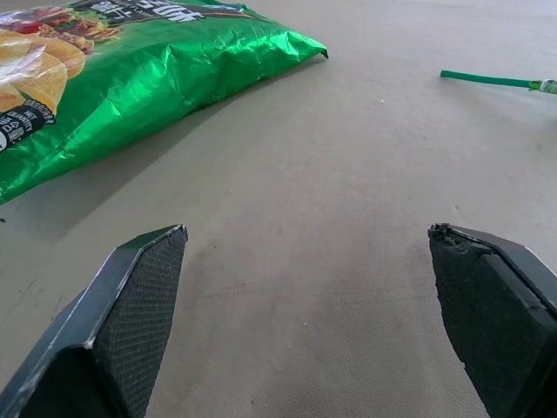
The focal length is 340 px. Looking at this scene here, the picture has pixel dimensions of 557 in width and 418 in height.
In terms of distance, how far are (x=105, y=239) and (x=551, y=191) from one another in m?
0.168

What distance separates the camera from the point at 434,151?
0.147 metres

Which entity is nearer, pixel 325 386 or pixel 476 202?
pixel 325 386

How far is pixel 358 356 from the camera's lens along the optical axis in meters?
0.093

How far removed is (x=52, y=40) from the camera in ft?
0.493

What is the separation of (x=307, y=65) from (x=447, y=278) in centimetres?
15.7

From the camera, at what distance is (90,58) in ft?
0.456

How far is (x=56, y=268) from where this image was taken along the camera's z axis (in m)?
0.117

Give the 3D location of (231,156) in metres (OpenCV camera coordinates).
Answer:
(-0.019, -0.023, 0.154)

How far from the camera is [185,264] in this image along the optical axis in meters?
0.117

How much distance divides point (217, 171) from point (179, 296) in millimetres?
59

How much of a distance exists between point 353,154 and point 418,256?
0.054m

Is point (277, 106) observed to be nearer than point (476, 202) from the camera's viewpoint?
No

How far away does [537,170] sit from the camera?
136 millimetres

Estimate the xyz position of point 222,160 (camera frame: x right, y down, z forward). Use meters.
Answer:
(-0.023, -0.021, 0.152)

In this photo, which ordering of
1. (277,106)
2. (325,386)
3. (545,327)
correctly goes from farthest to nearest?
(277,106) → (325,386) → (545,327)

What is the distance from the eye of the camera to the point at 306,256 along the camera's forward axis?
0.116 meters

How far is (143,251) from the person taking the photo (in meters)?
0.075

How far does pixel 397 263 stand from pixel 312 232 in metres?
0.030

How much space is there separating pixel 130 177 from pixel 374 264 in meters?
0.105

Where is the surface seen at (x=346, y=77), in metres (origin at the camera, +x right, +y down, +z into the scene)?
(0.040, -0.073, 0.189)

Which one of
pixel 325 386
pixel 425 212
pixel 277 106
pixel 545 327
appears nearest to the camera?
pixel 545 327

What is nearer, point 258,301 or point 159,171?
point 258,301
